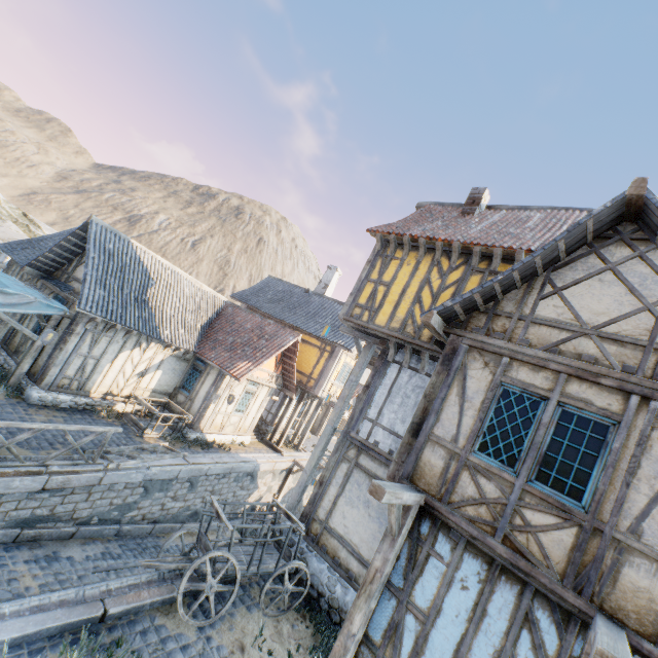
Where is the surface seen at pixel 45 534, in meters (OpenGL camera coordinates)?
(-7.15, -5.18, -8.30)

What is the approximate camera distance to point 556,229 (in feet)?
29.2

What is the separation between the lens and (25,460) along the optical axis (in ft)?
26.1

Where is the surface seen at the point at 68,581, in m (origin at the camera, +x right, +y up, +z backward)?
(-6.06, -5.86, -7.64)

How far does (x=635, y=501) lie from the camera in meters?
4.22

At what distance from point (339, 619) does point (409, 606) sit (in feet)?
10.9

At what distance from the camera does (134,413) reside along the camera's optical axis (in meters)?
13.9

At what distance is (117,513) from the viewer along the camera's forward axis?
10047mm

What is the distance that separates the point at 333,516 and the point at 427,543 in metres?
3.85

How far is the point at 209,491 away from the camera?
13.4 metres

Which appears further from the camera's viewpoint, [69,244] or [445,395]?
[69,244]

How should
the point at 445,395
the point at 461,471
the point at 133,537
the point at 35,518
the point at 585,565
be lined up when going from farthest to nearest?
the point at 133,537
the point at 35,518
the point at 445,395
the point at 461,471
the point at 585,565

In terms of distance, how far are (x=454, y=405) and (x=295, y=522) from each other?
181 inches

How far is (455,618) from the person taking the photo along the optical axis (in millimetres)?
4926

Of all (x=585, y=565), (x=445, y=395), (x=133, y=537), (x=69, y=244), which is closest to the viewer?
(x=585, y=565)

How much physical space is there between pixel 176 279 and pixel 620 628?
1686cm

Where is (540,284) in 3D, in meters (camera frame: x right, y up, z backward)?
(3.86, 0.82, -6.01)

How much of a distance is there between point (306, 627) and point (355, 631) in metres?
2.96

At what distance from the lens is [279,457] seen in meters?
17.8

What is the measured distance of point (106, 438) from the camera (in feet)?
29.6

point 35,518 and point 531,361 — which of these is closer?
point 531,361

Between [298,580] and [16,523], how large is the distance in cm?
686
